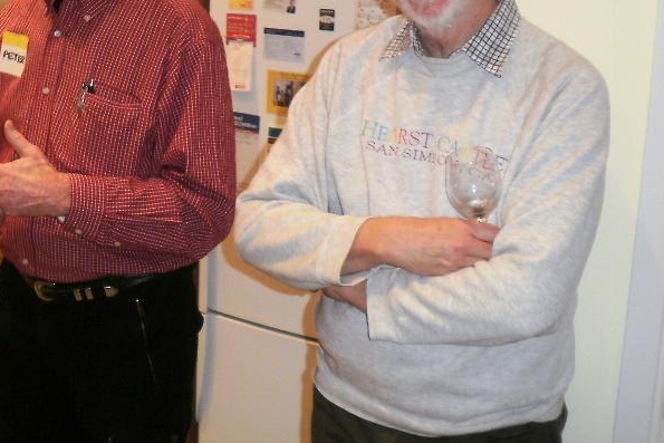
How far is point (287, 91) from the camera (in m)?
2.537
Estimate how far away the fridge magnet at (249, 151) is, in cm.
261.1
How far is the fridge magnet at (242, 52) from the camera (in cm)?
257.4
